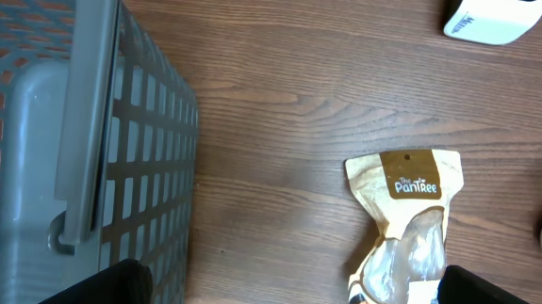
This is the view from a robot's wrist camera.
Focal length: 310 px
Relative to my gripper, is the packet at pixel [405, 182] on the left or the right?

Right

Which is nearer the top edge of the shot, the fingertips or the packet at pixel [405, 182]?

The packet at pixel [405, 182]

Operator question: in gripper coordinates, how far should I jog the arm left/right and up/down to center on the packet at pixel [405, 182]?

Right 13.8cm / down 10.5cm

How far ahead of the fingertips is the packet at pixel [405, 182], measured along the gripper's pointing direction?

About 26.0cm

